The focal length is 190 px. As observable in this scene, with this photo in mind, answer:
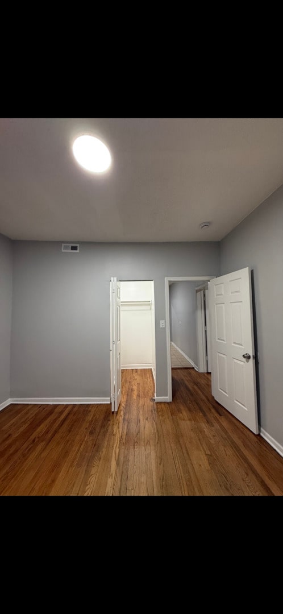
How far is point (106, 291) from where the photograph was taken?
3.00 m

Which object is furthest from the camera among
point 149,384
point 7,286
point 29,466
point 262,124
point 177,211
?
point 149,384

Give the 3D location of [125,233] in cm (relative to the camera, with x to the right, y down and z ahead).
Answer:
(-23, -102, 267)

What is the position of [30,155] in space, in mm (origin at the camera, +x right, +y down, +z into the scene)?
(-781, -1064, 1347)

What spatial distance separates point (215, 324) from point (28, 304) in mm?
2893

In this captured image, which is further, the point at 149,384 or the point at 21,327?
the point at 149,384

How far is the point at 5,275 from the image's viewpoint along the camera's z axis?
112 inches

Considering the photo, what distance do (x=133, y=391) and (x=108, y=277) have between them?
1999 mm

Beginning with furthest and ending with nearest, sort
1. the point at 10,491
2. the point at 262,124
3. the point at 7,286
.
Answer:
1. the point at 7,286
2. the point at 10,491
3. the point at 262,124

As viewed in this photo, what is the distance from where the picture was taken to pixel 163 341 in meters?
2.95

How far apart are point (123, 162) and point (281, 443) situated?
2.75m

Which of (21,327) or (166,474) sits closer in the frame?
(166,474)

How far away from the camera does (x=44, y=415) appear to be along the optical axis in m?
2.58

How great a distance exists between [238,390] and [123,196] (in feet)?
8.28

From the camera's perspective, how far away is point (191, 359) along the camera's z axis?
509 centimetres

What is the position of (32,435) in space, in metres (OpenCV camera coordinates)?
(-1.22, 1.43, 2.14)

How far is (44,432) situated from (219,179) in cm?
312

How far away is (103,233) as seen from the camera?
2664mm

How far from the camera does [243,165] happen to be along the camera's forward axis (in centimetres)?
146

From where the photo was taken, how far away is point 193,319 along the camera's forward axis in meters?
4.86

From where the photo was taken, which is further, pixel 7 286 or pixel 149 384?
pixel 149 384

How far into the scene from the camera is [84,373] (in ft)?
9.70

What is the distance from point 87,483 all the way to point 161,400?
1.61m
